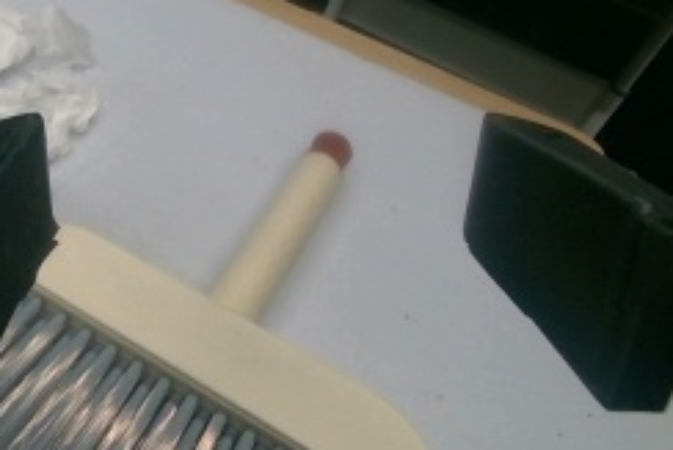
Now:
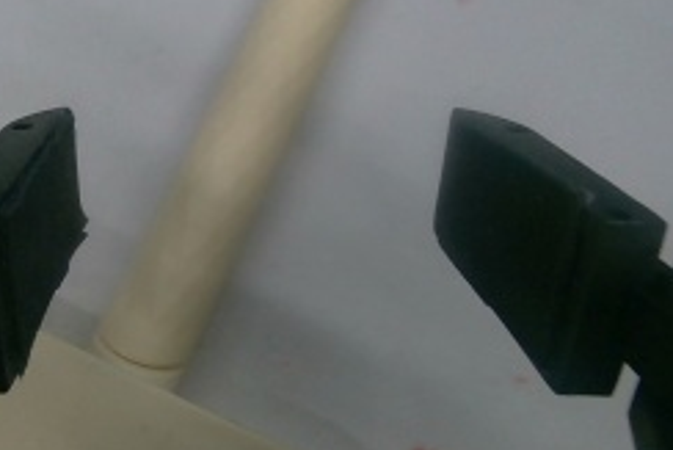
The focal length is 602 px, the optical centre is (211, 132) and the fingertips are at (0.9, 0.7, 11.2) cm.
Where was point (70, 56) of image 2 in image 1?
[171, 193]
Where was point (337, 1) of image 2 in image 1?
[326, 192]
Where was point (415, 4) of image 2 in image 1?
[368, 204]
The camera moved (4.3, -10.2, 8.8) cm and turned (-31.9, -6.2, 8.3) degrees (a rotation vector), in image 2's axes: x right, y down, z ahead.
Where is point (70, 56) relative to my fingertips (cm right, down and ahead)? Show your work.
Same point in image 1: (171, 193)
Lens distortion: small
Corrected for the turn = (171, 193) rotated by (31.9, 6.2, -8.3) degrees = (221, -161)
Shift in y = -161 − 56 = -217 px
Pixels from centre = -161 − 132 = -293 px
Depth = (focal length × move down − pixels from centre × move ahead) / shift = (602 × (-10.2) − (-293) × 8.8) / (-217) = (-6140.4 − (-2578.4)) / (-217) = -3562 / (-217) = 16.4 cm
Right of the camera = (x − centre x) × depth / focal length = (70 − 211) × 16.4 / 602 = -3.8 cm
Down from the camera = (y − centre y) × depth / focal length = (56 − 132) × 16.4 / 602 = -2.1 cm
Offset = (right, down, depth) − fingertips = (-3.8, -2.1, 16.4) − (0.9, 0.7, 11.2) = (-4.7, -2.8, 5.2) cm
Between the fingers? no
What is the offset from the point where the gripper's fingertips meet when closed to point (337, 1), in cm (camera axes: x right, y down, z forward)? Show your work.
Same point in image 1: (326, 192)
Lens distortion: small
Corrected for the turn = (326, 192) rotated by (31.9, 6.2, -8.3) degrees = (396, -194)
Shift in y = -194 − 1 = -195 px
Pixels from centre = -194 − 132 = -326 px
Depth = (focal length × move down − pixels from centre × move ahead) / shift = (602 × (-10.2) − (-326) × 8.8) / (-195) = (-6140.4 − (-2868.8)) / (-195) = -3271.6 / (-195) = 16.8 cm
Right of the camera = (x − centre x) × depth / focal length = (337 − 211) × 16.8 / 602 = 3.5 cm
Down from the camera = (y − centre y) × depth / focal length = (1 − 132) × 16.8 / 602 = -3.7 cm
Offset = (right, down, depth) − fingertips = (3.5, -3.7, 16.8) − (0.9, 0.7, 11.2) = (2.6, -4.4, 5.6) cm
Between the fingers? no
